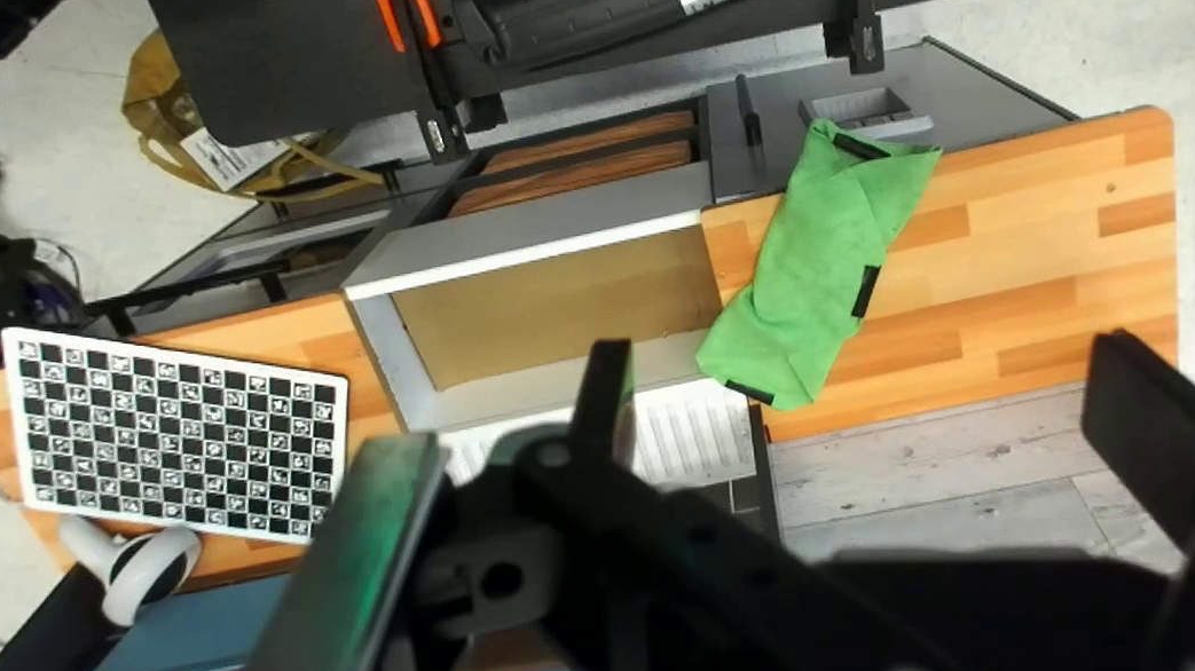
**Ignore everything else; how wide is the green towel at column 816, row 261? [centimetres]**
10.6

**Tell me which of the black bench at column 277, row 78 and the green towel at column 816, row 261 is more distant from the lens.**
green towel

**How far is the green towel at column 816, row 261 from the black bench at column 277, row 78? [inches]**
17.2

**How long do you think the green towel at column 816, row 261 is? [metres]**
0.258

